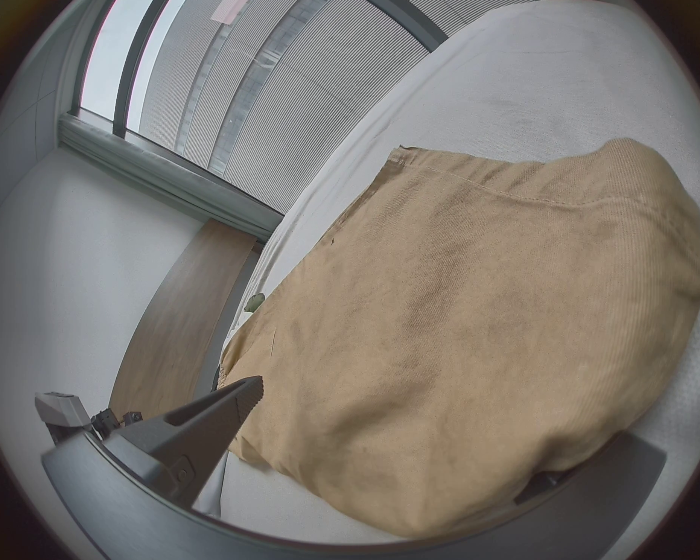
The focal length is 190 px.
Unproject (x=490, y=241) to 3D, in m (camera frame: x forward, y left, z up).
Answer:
(0.074, -0.062, 0.017)

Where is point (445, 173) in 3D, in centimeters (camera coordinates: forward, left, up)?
(11.8, -6.6, 7.4)

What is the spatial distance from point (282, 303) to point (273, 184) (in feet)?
3.878

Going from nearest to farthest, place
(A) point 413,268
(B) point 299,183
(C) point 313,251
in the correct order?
1. (A) point 413,268
2. (C) point 313,251
3. (B) point 299,183

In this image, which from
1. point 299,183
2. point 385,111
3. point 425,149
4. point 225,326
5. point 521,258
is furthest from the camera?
point 299,183

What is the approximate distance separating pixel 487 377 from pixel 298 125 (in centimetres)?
125.2

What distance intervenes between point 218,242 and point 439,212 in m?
1.411

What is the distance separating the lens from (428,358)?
73 millimetres

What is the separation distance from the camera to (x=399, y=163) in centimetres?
17.4

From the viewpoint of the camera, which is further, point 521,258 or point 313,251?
point 313,251

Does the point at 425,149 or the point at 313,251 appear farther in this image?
the point at 313,251

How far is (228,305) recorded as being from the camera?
3.399 feet

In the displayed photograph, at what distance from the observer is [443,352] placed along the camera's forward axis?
0.070 metres

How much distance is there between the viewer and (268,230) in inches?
50.80

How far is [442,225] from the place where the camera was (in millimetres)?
99

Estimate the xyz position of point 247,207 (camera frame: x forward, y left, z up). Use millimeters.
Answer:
(1156, 676, 477)

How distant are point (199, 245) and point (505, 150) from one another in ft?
4.729

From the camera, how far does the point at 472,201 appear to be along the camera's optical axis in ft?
0.297

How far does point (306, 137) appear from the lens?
933 millimetres

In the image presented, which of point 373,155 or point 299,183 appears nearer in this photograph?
point 373,155

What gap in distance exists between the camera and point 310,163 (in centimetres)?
104.0

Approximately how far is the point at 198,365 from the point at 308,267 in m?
0.962
